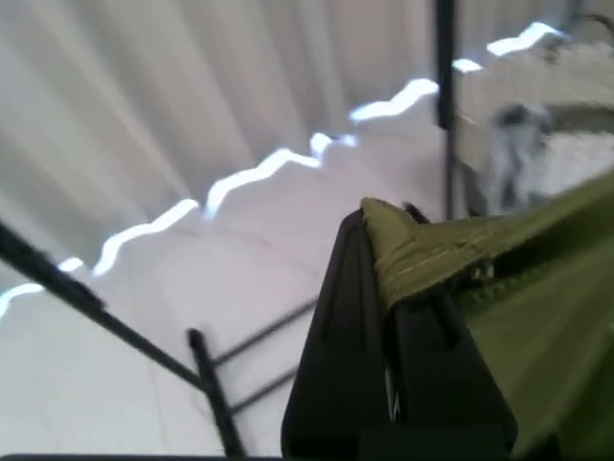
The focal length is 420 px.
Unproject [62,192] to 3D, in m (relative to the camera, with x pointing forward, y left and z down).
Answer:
(1.324, 0.753, -0.117)

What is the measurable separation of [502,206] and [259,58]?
0.880 metres

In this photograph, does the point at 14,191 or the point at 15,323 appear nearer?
the point at 14,191

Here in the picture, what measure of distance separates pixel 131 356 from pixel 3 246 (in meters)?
0.731

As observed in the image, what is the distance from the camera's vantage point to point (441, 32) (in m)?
0.660

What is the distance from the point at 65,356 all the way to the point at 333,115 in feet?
3.802

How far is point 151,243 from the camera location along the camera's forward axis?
1482 millimetres

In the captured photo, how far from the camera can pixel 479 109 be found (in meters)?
0.977

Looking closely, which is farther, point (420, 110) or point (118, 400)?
point (420, 110)

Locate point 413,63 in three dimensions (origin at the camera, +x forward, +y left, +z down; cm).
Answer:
(154.2, -41.2, -63.8)

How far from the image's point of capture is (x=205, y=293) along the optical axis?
1285 mm

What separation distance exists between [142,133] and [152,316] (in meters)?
0.556

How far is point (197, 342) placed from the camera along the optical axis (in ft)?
3.775

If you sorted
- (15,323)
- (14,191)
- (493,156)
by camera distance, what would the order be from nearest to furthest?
1. (493,156)
2. (14,191)
3. (15,323)

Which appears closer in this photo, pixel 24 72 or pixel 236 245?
pixel 24 72

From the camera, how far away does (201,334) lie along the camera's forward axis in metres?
1.176

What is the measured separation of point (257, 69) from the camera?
1.305 m

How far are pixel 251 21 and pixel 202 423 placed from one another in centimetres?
108.9

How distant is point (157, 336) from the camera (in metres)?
1.233

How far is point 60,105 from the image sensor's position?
3.799ft

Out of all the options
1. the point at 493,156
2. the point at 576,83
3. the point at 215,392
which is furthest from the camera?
the point at 215,392

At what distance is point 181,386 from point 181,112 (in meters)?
0.810

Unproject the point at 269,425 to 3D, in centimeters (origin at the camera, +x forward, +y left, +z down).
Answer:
(97.3, 8.5, 46.0)
